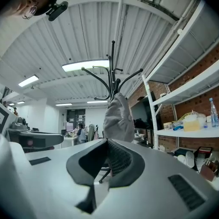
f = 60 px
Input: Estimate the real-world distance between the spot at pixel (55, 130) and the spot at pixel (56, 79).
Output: 3.53 m
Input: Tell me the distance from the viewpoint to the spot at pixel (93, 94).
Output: 3.47 m
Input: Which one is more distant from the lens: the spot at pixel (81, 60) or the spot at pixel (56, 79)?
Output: the spot at pixel (56, 79)
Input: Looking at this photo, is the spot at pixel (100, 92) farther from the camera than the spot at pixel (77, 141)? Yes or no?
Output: yes
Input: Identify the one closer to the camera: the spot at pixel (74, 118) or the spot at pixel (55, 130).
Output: the spot at pixel (55, 130)
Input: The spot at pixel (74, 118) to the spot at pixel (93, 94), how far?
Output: 2.76 m
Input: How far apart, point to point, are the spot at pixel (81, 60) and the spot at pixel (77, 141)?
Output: 2.72 m
